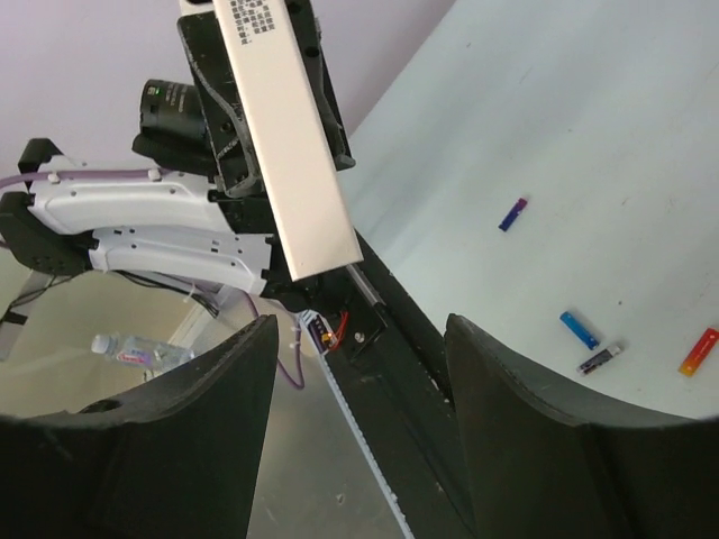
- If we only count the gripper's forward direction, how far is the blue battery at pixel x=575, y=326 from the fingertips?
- Something like 14.3 centimeters.
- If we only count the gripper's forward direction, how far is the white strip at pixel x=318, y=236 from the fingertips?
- Something like 3.6 centimeters.
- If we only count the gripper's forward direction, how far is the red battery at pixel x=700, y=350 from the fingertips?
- Something like 9.0 centimeters.
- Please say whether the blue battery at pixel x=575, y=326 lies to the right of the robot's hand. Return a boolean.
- True
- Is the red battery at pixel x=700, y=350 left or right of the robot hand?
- Looks like right.
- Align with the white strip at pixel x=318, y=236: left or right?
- The answer is left.
